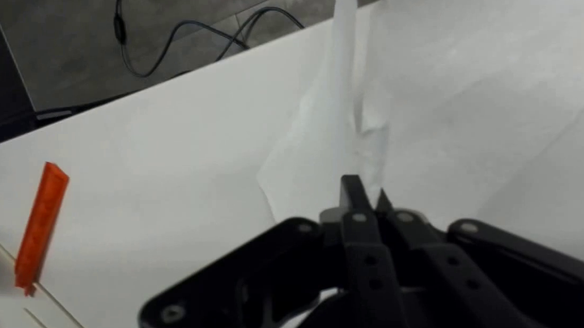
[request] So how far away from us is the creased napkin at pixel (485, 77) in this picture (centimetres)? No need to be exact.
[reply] Roughly 21 centimetres
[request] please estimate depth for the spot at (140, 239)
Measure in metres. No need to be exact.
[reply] Roughly 0.37 metres
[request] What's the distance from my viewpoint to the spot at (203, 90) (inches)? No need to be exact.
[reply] Roughly 11 inches
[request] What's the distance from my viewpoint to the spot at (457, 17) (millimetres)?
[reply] Roughly 200 millimetres
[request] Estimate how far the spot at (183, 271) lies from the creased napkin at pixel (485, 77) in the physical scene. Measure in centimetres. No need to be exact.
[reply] Roughly 29 centimetres
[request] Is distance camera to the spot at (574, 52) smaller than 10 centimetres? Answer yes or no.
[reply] No
